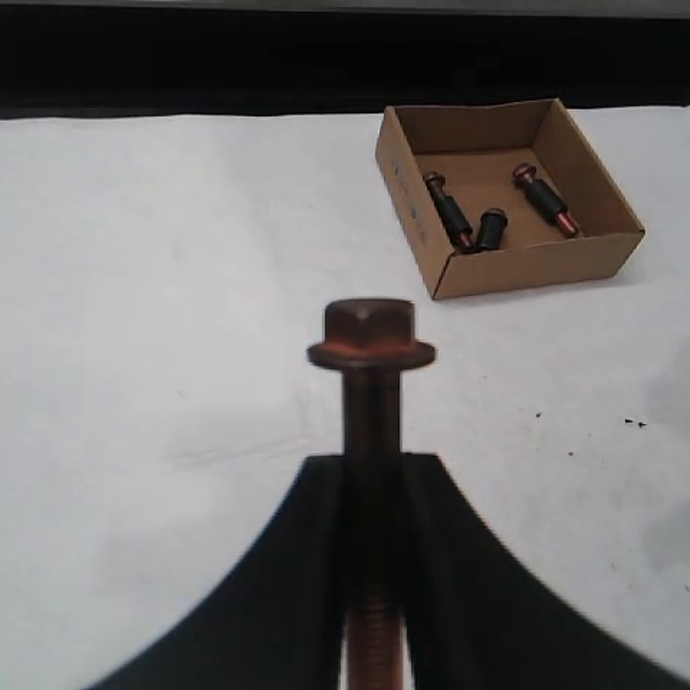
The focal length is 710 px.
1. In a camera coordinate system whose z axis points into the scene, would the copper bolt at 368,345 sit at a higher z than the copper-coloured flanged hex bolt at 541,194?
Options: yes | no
no
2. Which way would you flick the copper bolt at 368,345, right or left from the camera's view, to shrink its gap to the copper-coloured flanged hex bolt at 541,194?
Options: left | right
right
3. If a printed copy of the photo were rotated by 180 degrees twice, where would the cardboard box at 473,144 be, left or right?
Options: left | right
right
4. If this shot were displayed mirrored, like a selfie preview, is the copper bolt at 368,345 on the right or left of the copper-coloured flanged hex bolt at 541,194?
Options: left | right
right
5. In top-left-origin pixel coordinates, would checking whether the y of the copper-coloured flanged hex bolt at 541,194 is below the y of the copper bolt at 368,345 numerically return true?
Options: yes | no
yes
